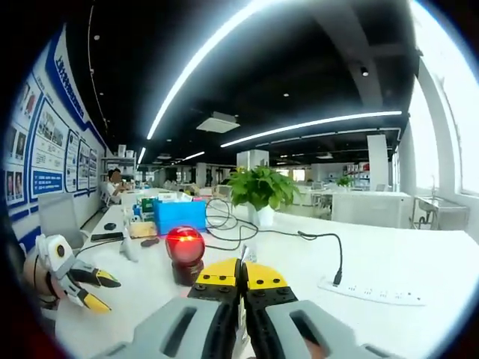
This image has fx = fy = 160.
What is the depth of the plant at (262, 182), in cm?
77.2
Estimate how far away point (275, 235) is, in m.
0.656
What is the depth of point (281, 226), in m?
0.769
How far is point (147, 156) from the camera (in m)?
5.334
